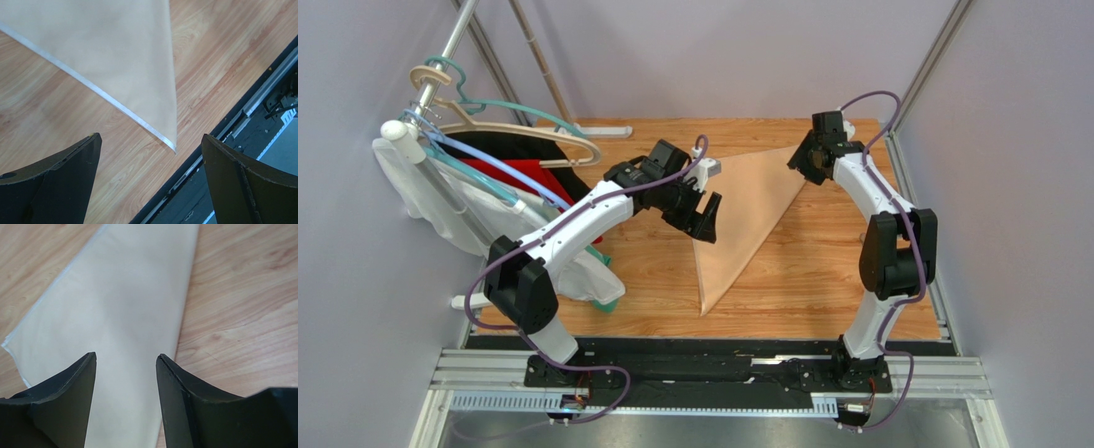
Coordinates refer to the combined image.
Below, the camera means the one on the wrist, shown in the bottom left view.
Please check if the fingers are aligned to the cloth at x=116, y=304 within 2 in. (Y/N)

N.

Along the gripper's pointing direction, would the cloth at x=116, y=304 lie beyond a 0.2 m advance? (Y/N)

N.

